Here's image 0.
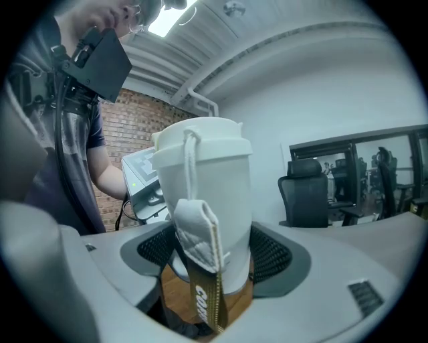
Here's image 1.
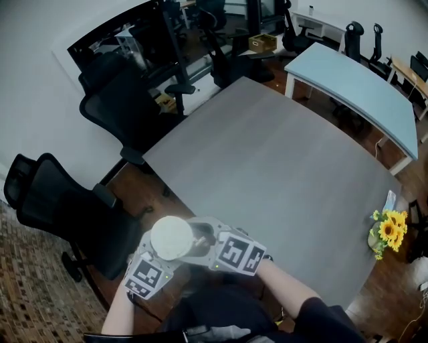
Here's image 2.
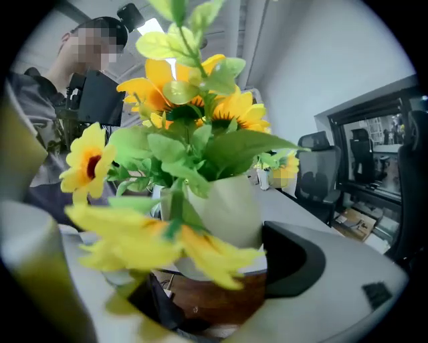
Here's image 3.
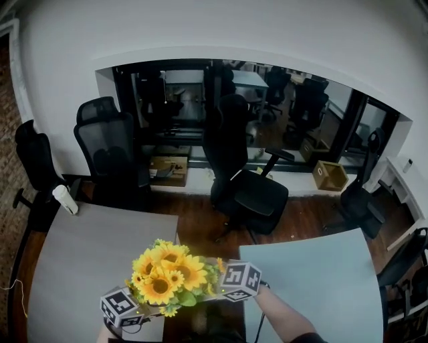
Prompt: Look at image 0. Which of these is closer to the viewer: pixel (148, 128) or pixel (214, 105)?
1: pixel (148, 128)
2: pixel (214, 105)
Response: 1

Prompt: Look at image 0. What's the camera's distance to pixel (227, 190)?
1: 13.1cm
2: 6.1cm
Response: 2

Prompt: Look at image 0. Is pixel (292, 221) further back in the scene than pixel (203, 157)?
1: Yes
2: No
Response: 1

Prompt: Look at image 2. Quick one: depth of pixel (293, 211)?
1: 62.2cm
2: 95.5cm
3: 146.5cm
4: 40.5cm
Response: 4

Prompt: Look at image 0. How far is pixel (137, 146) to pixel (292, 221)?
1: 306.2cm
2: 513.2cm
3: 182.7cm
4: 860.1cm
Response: 3

